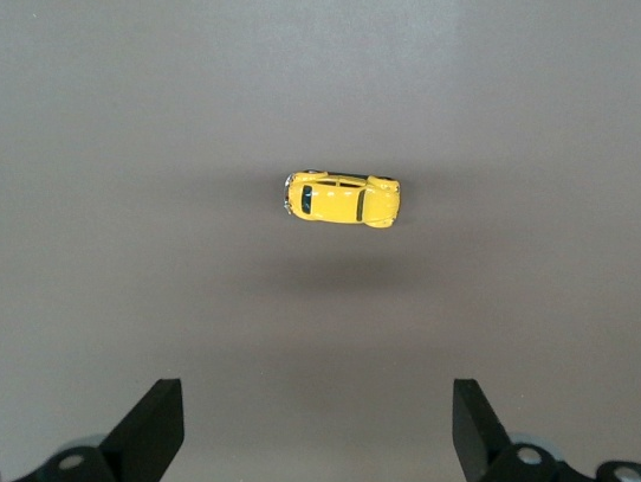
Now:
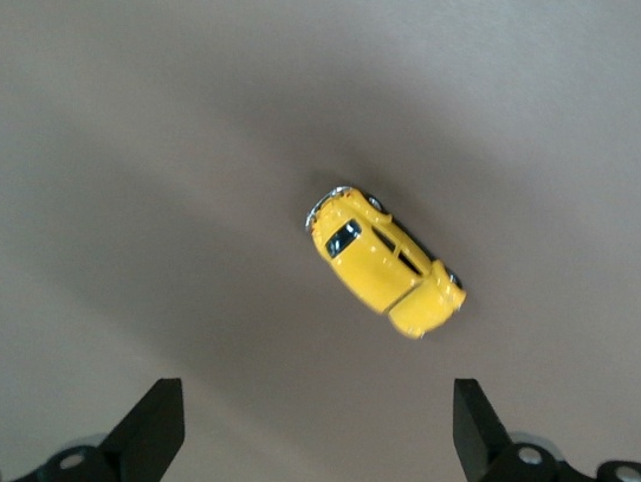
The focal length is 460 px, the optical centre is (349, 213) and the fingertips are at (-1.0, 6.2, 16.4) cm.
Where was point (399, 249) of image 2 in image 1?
[339, 182]
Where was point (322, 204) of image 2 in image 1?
[287, 193]
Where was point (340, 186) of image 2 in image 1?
[290, 178]
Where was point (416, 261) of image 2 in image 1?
[353, 181]
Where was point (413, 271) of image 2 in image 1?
[354, 187]
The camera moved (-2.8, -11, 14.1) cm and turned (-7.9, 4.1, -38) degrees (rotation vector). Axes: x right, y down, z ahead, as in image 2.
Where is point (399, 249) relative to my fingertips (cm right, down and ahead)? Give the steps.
In image 1: (339, 182)
Lens distortion: small
Corrected for the turn = (339, 182) rotated by (7.9, -4.1, 38) degrees = (350, 111)
Shift in y = 111 - 249 = -138 px
Pixels from centre = 111 - 213 = -102 px
Depth = (focal length × move down - pixels from centre × move ahead) / shift = (460 × (-11) - (-102) × 14.1) / (-138) = (-5060 - (-1438.2)) / (-138) = -3621.8 / (-138) = 26.2 cm
Right of the camera = (x - centre x) × depth / focal length = (399 - 349) × 26.2 / 460 = 2.8 cm
Down from the camera = (y - centre y) × depth / focal length = (249 - 213) × 26.2 / 460 = 2.1 cm
Offset = (right, down, depth) - fingertips = (2.8, 2.1, 26.2) - (-1.0, 6.2, 16.4) = (3.8, -4.1, 9.8) cm
Would closing now pinch that exact spot? no
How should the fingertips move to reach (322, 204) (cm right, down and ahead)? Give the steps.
In image 1: (287, 193)
Lens distortion: small
Corrected for the turn = (287, 193) rotated by (7.9, -4.1, 38) degrees = (301, 87)
Shift in y = 87 - 204 = -117 px
Pixels from centre = 87 - 213 = -126 px
Depth = (focal length × move down - pixels from centre × move ahead) / shift = (460 × (-11) - (-126) × 14.1) / (-117) = (-5060 - (-1776.6)) / (-117) = -3283.4 / (-117) = 28.1 cm
Right of the camera = (x - centre x) × depth / focal length = (322 - 349) × 28.1 / 460 = -1.6 cm
Down from the camera = (y - centre y) × depth / focal length = (204 - 213) × 28.1 / 460 = -0.5 cm
Offset = (right, down, depth) - fingertips = (-1.6, -0.5, 28.1) - (-1.0, 6.2, 16.4) = (-0.6, -6.7, 11.7) cm
Would closing now pinch that exact spot? no
